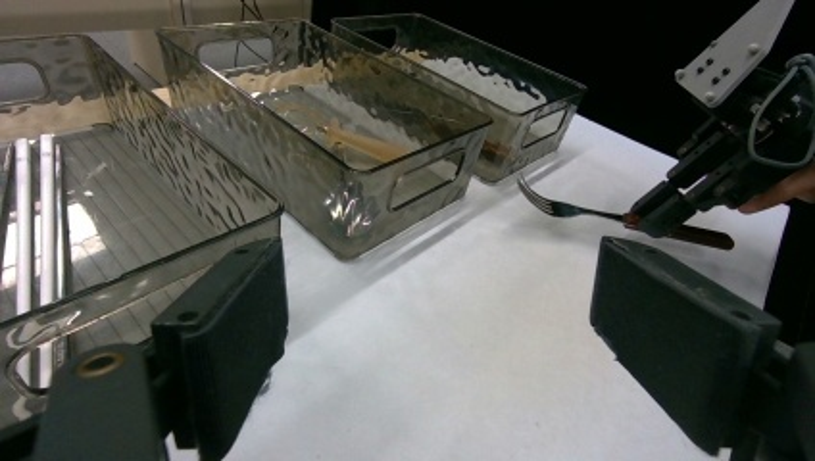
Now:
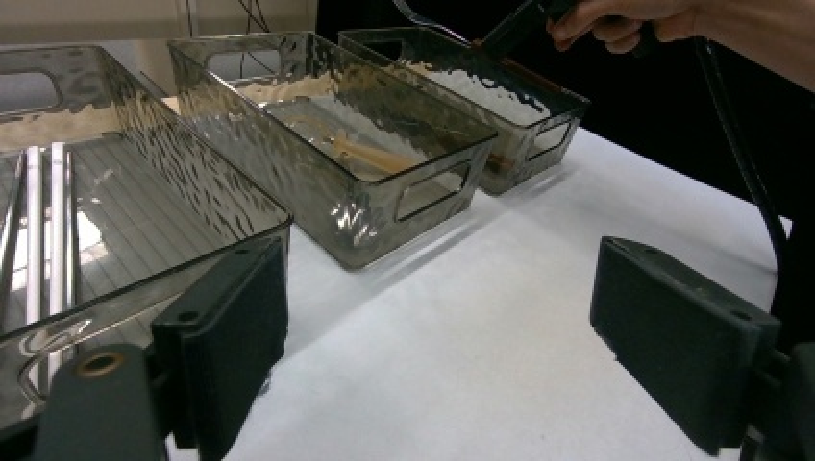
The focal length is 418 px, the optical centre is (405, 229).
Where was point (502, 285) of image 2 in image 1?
[497, 273]
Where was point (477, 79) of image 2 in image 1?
[473, 66]
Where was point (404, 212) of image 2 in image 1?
[398, 201]
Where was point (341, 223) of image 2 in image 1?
[334, 213]
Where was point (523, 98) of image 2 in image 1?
[519, 85]
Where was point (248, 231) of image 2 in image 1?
[240, 221]
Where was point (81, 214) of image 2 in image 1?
[73, 207]
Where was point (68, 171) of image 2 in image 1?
[57, 164]
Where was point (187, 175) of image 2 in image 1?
[178, 166]
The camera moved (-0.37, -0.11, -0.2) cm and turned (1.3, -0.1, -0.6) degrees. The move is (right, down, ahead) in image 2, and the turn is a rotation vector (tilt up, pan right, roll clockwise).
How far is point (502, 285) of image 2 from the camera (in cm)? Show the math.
In image 1: (497, 273)
Lens distortion: small
Without the rotation = (497, 273) rotated by (-1.3, 0.1, 0.6) degrees = (497, 284)
Disparity in x = 497 − 502 = -5 px, too small to triangulate
Estimated depth ≈ 31.5 cm
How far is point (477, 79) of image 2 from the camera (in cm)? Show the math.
In image 1: (473, 66)
Lens distortion: small
Without the rotation = (473, 66) rotated by (-1.3, 0.1, 0.6) degrees = (475, 78)
Disparity in x = 475 − 477 = -2 px, too small to triangulate
Estimated depth ≈ 54.1 cm
